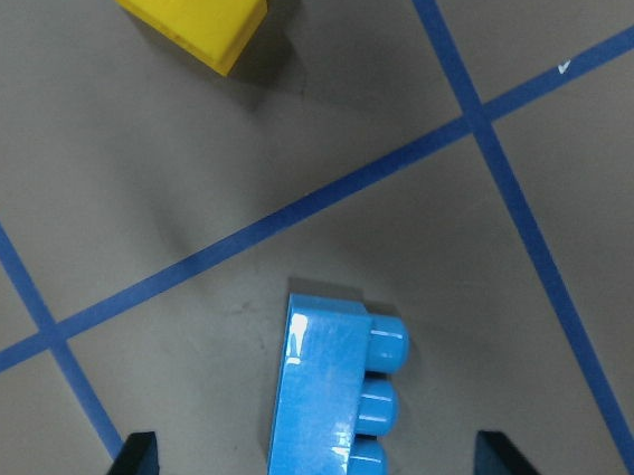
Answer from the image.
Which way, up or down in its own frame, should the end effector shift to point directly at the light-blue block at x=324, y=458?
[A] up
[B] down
[B]
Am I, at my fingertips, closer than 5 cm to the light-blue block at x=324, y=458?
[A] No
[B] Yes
[A]
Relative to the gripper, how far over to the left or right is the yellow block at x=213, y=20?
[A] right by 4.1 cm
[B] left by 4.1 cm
[B]
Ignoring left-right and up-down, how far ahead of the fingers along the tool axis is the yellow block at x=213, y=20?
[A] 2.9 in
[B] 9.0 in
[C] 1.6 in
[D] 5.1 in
[A]
